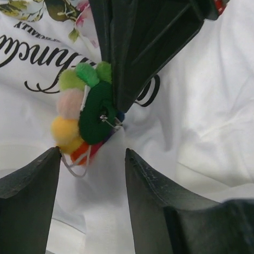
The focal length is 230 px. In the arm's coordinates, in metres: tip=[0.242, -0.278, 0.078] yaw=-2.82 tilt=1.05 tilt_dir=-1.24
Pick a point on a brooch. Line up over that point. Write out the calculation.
Brooch: pixel (86, 111)
Spot straight below the gripper: (92, 154)
Error right in the picture ≈ -0.003 m
Error up in the picture ≈ 0.024 m
Picture right, in the arm's axes = (cos(yaw), sin(yaw)) = (cos(-2.82), sin(-2.82)) = (-0.949, -0.316)
Picture up, in the arm's axes = (-sin(yaw), cos(yaw)) = (0.316, -0.949)
Move = error right × picture right + error up × picture up = -0.003 × (-0.949, -0.316) + 0.024 × (0.316, -0.949) = (0.010, -0.022) m
New position = tip + move = (0.242, -0.278) + (0.010, -0.022) = (0.252, -0.300) m
Distance to move = √(0.010² + (-0.022)²) = 0.024 m
Lined up already (within 0.02 m)? 0.024 ≥ 0.02, so no
